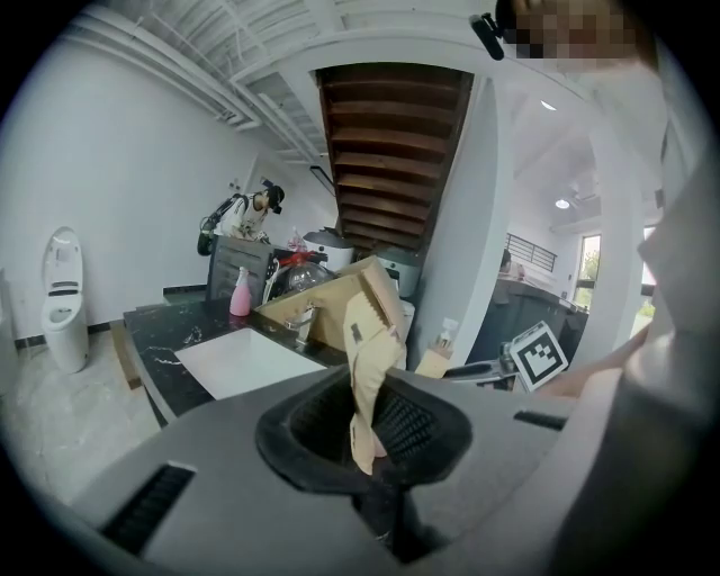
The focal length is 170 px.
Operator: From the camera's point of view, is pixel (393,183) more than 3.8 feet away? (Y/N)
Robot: Y.
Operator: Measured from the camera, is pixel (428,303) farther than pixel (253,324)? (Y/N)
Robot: Y.
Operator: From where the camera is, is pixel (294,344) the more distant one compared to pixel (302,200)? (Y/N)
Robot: N.
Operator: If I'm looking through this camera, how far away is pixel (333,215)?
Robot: 13.6 feet.
